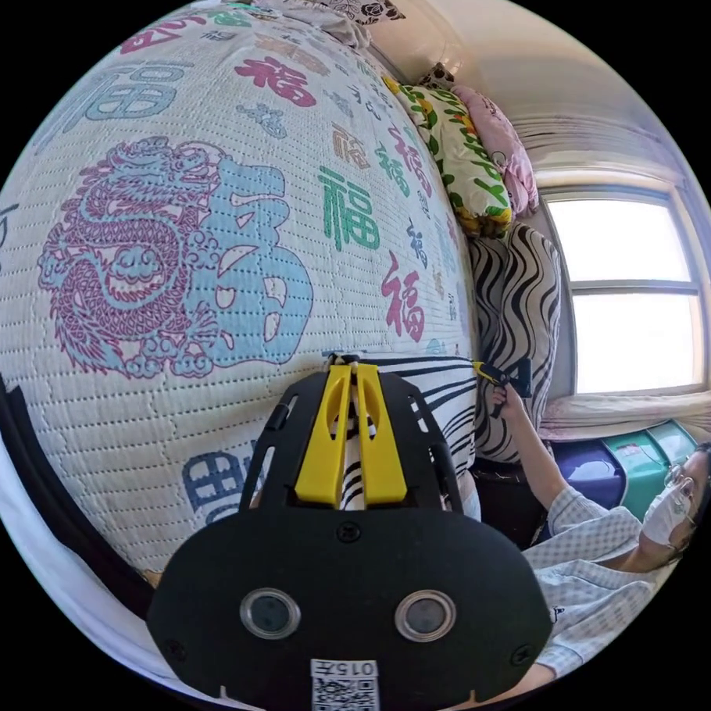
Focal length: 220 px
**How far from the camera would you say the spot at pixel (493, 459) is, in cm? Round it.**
68 cm

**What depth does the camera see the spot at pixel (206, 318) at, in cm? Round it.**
10 cm

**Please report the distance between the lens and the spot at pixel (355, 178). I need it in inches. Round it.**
9 in

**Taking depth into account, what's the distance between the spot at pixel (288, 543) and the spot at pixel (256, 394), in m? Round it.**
0.10 m

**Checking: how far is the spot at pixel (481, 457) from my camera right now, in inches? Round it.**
29 in

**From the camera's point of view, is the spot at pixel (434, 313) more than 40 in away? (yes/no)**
no

